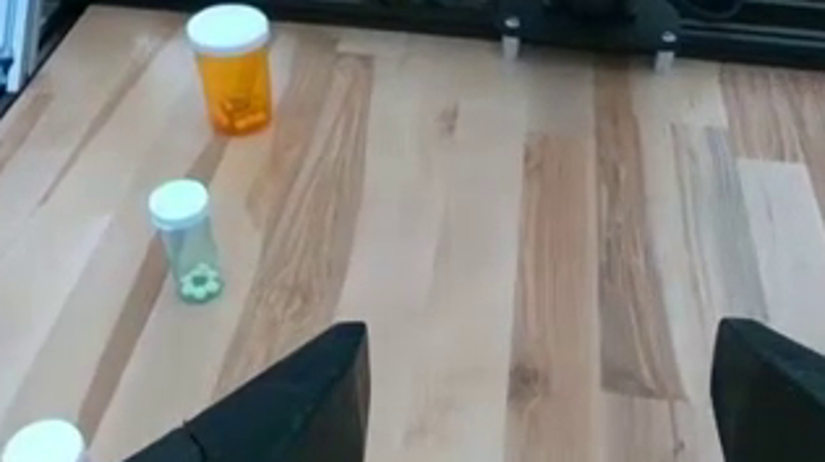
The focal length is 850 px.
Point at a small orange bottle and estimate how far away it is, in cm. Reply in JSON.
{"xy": [231, 35], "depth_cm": 48.1}
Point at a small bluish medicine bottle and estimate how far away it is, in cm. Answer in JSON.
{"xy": [178, 204], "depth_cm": 38.6}
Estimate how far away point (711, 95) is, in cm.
57.4
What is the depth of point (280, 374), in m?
0.087
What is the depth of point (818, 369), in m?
0.088
